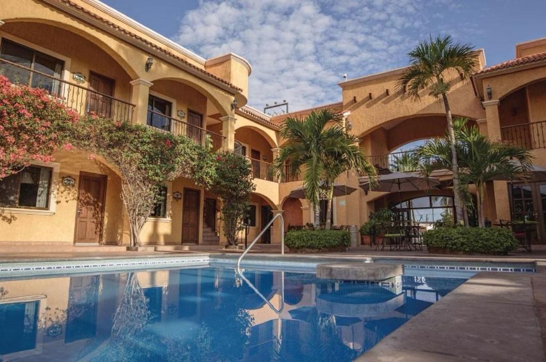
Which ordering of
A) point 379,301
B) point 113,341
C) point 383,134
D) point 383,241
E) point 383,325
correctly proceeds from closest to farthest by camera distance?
1. point 113,341
2. point 383,325
3. point 379,301
4. point 383,241
5. point 383,134

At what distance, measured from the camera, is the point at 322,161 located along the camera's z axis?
10.7 m

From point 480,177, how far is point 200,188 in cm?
992

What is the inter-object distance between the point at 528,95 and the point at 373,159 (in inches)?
248

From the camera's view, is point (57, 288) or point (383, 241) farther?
point (383, 241)

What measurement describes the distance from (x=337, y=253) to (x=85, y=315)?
6.94 meters

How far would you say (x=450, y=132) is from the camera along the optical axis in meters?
9.22

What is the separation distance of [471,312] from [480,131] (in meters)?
13.4

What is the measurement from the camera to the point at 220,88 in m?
13.7

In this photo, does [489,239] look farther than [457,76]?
No

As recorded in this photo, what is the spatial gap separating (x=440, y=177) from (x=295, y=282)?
10362mm

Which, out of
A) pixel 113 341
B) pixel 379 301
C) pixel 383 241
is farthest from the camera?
pixel 383 241

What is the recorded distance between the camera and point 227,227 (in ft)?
42.1

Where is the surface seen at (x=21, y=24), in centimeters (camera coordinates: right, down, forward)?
(-690, -431, 987)

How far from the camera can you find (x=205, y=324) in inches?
134

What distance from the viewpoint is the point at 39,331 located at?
3.02 meters

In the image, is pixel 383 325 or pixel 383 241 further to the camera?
pixel 383 241

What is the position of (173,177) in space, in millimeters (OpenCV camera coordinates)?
(-3034, -106, 10969)

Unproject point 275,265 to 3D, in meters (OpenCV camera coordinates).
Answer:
(0.07, 2.00, 8.45)

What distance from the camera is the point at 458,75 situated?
567 inches

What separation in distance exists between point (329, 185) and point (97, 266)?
21.5 ft

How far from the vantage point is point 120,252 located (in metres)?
9.79

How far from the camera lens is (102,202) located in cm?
1166
